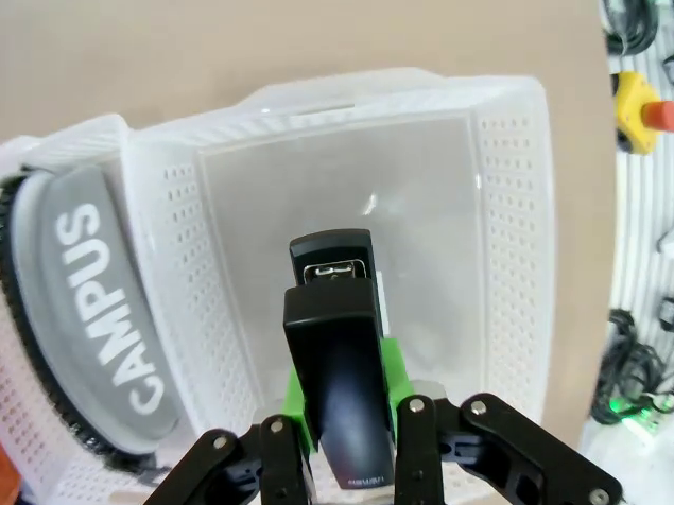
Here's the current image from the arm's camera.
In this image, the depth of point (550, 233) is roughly 19.5 cm.
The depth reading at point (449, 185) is 26.2 cm.
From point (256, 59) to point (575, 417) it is 46.8 cm.
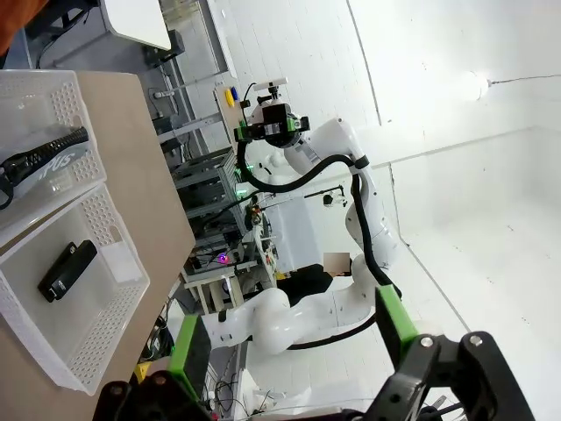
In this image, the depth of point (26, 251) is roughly 37.7 cm.
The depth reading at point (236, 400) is 113.5 cm.
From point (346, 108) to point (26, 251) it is 394.5 cm.
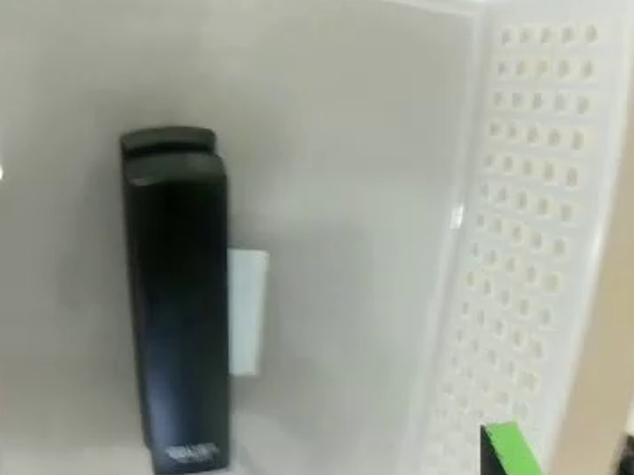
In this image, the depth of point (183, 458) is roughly 21.4 cm.
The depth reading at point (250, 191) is 24.1 cm.
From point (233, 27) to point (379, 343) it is 14.2 cm.
